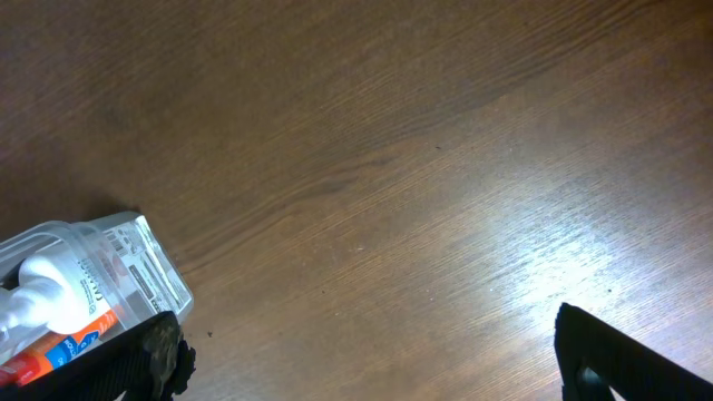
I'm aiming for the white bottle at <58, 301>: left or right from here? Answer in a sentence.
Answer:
To grasp the white bottle at <58, 301>, the jaws have to slide left.
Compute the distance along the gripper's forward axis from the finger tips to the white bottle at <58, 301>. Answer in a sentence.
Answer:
In the pointing direction, the distance still to close between the jaws and the white bottle at <58, 301> is 12.0 centimeters.
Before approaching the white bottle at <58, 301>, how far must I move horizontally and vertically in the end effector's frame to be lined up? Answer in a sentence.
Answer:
It's 20.2 centimeters to the left and 9.3 centimeters down in the gripper's frame.
